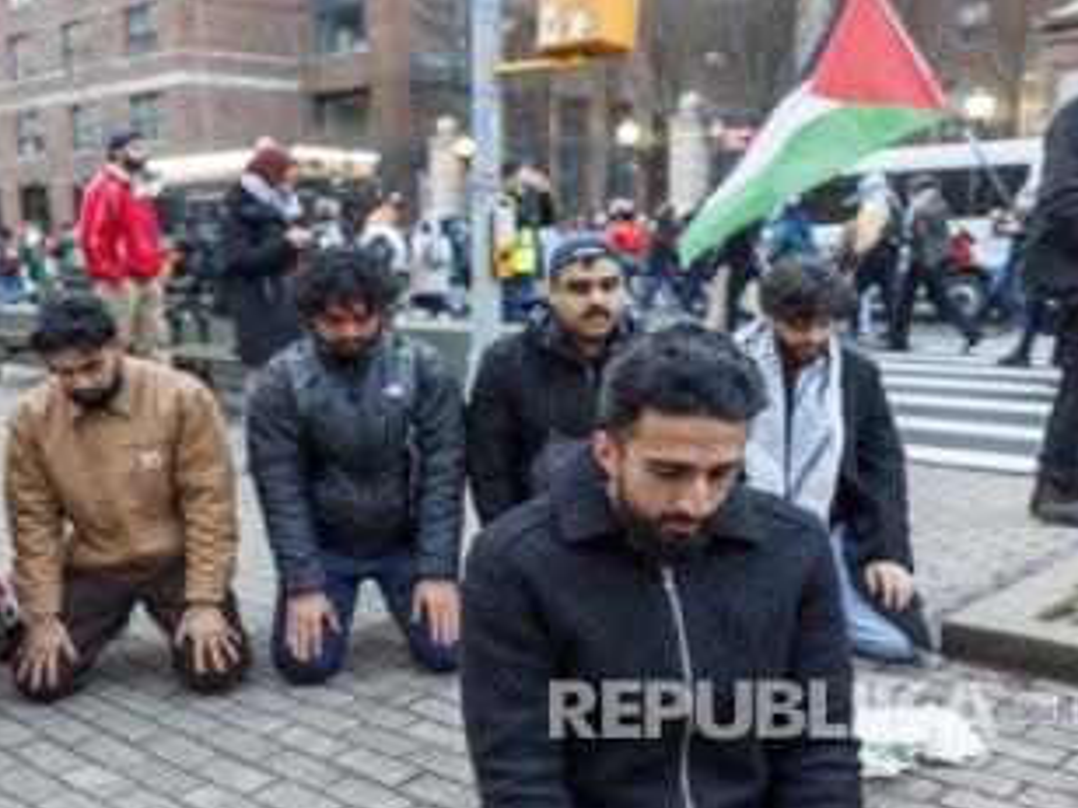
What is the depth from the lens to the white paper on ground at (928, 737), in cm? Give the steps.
Opposite edges: (860, 750), (985, 744)
True span across the line of sight ≈ 36.2 cm
Span in the image = sqrt((985 - 860)^2 + (750 - 744)^2) = 125 px
Focal length ≈ 1300 px
Distance = focal length * true span / span in the image = 1300 * 36.2 / 125 = 376.5 cm
